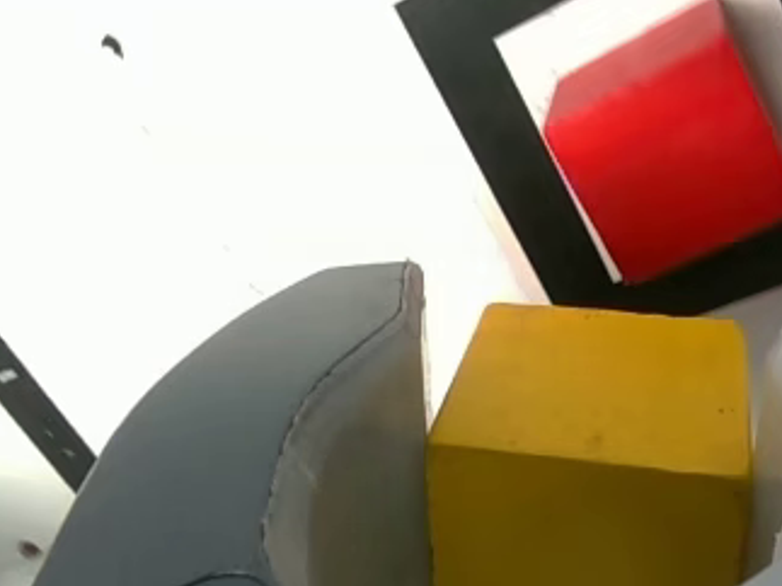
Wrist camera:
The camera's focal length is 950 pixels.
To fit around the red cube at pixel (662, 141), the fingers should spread 3.9 cm.
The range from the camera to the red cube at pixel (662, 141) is 19.0 cm.
